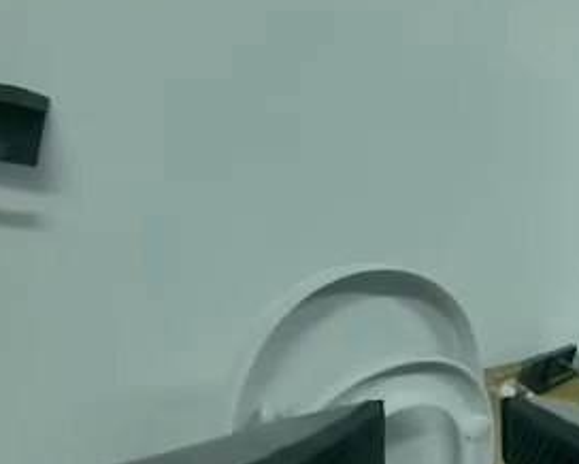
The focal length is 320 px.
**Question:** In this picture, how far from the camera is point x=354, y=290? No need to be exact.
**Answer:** 36 cm.

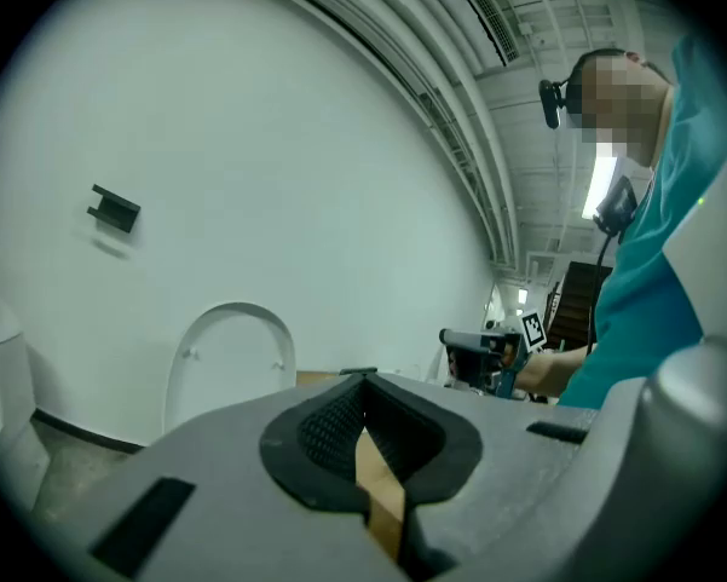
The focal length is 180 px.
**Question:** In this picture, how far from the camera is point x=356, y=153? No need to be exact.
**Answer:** 83 cm.

